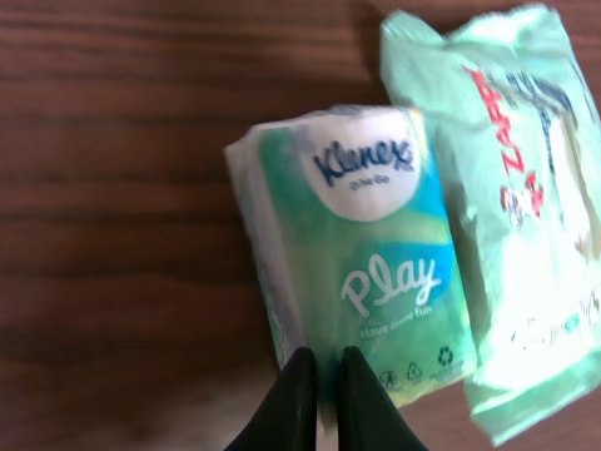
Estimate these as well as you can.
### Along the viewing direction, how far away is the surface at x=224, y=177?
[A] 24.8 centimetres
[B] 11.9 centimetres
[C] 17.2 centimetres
B

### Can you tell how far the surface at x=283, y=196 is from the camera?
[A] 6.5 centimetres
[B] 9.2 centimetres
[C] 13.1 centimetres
B

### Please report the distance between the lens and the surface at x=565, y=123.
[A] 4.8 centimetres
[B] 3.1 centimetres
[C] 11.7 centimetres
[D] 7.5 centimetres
C

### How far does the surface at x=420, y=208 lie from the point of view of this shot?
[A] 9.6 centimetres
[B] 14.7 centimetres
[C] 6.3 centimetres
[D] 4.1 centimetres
A

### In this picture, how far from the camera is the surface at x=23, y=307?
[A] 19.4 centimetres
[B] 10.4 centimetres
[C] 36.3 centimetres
B

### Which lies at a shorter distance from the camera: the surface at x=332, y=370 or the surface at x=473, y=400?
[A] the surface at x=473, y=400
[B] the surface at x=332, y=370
B

